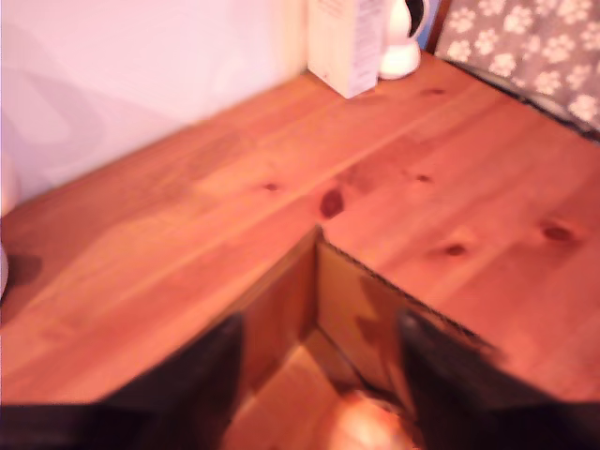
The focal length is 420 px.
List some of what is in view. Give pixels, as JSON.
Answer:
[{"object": "footbag", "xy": [366, 424]}]

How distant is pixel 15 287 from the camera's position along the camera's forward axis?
0.419 m

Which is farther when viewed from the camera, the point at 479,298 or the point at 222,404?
the point at 479,298

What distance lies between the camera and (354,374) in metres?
0.344

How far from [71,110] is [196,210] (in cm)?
16.7

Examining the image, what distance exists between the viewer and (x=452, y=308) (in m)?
0.384

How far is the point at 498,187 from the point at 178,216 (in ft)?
1.161

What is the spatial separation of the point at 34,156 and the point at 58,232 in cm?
8.7

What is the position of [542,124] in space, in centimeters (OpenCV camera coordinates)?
(29.9, -13.1, 53.2)

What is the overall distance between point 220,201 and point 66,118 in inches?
7.26

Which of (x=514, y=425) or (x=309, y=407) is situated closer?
(x=514, y=425)

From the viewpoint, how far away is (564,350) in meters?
0.359

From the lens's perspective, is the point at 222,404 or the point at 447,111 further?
the point at 447,111

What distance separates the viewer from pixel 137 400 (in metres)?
0.078

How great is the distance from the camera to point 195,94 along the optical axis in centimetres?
53.3

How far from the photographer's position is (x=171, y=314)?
0.392 m

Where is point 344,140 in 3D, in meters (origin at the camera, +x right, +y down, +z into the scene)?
(0.052, -0.111, 0.528)

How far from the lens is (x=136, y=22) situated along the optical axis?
17.05 inches
